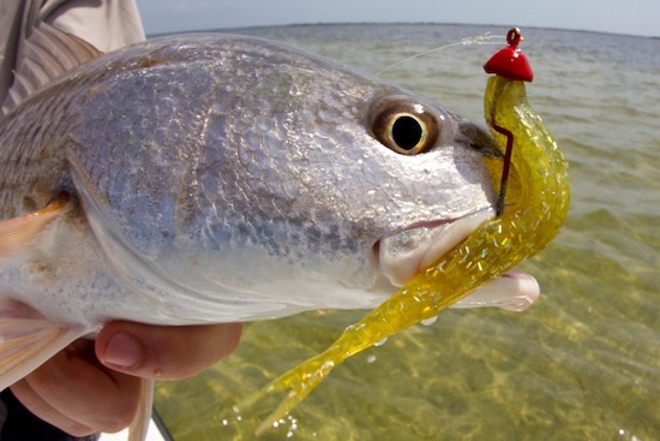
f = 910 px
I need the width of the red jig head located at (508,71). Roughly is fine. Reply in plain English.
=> About 11mm, judging by the image.
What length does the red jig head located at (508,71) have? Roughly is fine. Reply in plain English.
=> About 45mm.
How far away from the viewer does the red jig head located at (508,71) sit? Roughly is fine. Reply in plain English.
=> That's 219mm.
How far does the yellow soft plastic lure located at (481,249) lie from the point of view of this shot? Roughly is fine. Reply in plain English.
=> Depth: 206mm.
